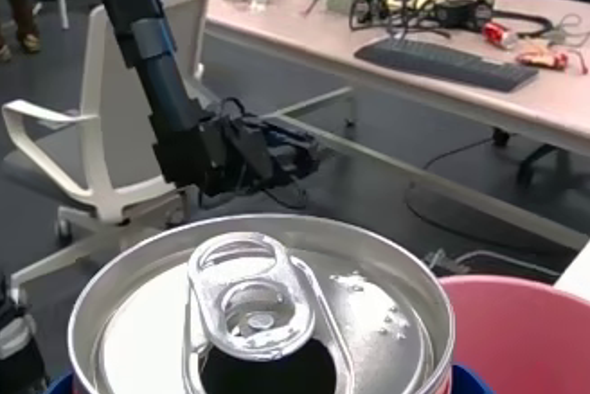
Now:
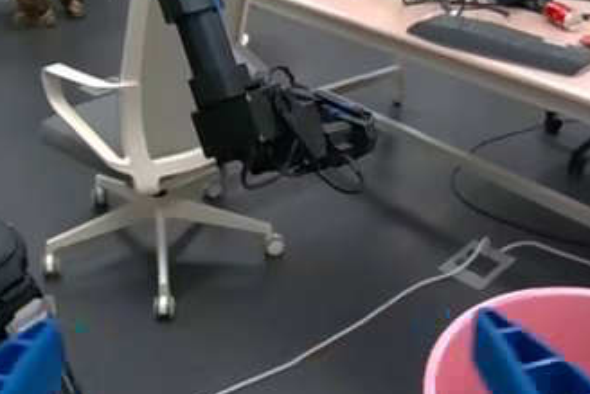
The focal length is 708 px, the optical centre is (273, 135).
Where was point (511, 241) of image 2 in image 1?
[466, 252]
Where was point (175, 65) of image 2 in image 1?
[133, 97]
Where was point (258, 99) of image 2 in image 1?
[209, 130]
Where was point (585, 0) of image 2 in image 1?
[521, 20]
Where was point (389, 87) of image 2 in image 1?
[342, 108]
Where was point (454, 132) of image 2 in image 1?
[407, 149]
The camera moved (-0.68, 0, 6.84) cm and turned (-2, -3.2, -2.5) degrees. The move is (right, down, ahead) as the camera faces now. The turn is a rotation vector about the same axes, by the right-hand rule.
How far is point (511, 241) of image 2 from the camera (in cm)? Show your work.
Match in image 1: (466, 252)
Lens distortion: small
With the camera's turn undone = (466, 252) rotated by (2, 3.2, 2.5) degrees = (503, 238)
Shift in x = 503 - 511 = -8 px, too small to triangulate
Depth ≈ 222.1 cm
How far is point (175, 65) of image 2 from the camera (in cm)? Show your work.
Match in image 1: (133, 97)
Lens distortion: small
With the camera's turn undone = (133, 97) rotated by (2, 3.2, 2.5) degrees = (176, 67)
Shift in y = 67 - 65 = 2 px, too small to triangulate
Depth ≈ 174.3 cm
